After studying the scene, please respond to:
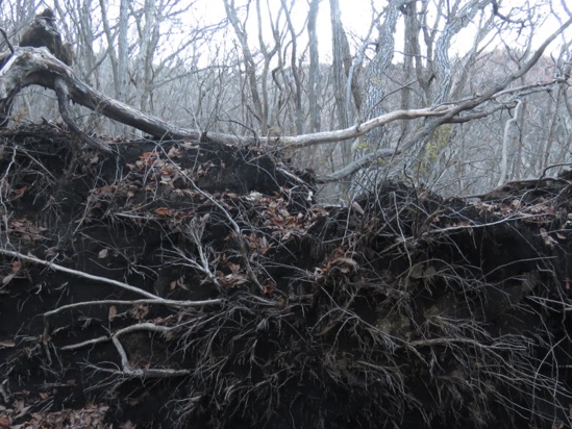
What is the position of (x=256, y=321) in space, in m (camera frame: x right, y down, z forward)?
(-0.23, 0.88, 4.40)

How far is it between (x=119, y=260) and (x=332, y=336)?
88.6 inches

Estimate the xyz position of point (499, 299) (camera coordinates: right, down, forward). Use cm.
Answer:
(181, 72, 436)

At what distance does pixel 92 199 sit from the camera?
550 centimetres

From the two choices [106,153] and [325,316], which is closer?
[325,316]

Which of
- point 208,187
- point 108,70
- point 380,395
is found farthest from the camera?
point 108,70

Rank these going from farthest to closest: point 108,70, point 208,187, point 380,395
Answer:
1. point 108,70
2. point 208,187
3. point 380,395

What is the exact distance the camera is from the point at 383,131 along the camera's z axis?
27.2 ft

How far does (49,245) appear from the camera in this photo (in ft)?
17.7

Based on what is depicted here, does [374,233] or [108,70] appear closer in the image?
[374,233]

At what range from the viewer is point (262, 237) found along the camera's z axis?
502 cm

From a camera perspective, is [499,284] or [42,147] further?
[42,147]

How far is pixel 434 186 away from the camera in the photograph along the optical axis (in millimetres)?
5015

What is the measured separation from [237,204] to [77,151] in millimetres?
1844

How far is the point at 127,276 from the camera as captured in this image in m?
5.18

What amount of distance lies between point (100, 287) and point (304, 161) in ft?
12.9

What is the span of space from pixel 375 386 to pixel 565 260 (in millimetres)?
2026

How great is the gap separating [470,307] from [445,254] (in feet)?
1.64

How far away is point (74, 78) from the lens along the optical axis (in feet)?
20.3

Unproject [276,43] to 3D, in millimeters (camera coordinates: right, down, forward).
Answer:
(-171, -3422, 10681)

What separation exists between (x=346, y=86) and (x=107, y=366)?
6626 mm

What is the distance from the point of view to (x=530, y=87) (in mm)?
7396

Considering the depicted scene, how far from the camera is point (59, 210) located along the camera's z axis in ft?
18.6
